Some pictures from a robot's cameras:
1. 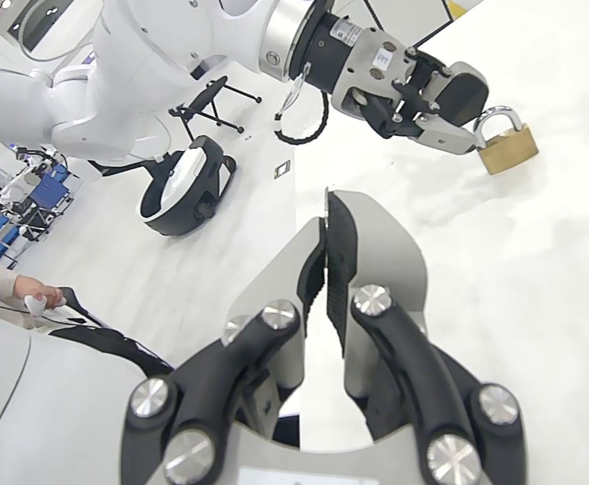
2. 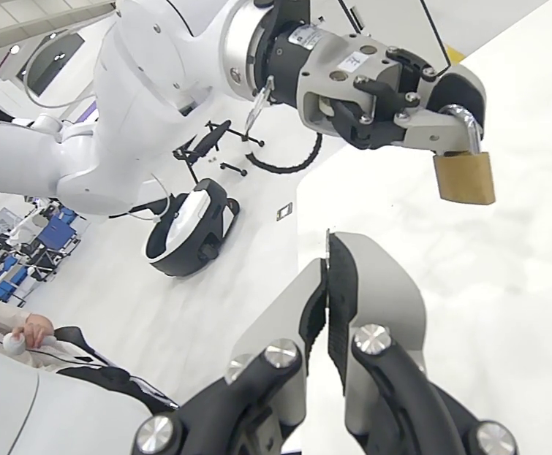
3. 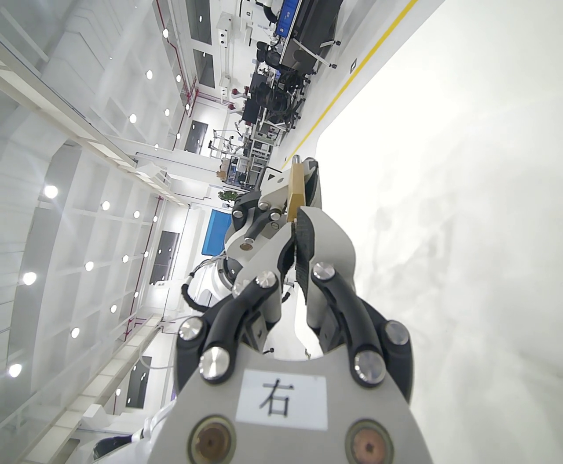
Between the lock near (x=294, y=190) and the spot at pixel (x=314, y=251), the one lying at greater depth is the lock near (x=294, y=190).
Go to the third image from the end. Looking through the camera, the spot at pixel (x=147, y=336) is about 217cm away.
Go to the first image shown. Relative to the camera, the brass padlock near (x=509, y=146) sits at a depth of 29cm.
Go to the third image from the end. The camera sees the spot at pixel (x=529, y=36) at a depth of 38cm.
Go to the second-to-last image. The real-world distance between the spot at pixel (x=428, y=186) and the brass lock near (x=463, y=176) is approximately 18cm.
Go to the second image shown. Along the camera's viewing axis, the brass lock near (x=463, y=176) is 22cm out.
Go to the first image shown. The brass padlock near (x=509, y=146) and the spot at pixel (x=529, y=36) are 20cm apart.
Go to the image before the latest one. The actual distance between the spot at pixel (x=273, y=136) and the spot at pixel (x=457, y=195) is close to 331cm.
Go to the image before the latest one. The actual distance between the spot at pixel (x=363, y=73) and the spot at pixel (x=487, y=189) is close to 11cm.
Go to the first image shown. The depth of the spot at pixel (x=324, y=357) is 33cm.
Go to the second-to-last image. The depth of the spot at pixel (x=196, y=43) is 27cm.
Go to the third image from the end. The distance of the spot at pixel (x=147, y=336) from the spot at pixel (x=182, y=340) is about 41cm.
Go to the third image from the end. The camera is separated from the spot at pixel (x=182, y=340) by 189cm.
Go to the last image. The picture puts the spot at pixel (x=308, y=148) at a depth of 319cm.
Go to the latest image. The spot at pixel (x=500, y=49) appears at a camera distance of 19cm.
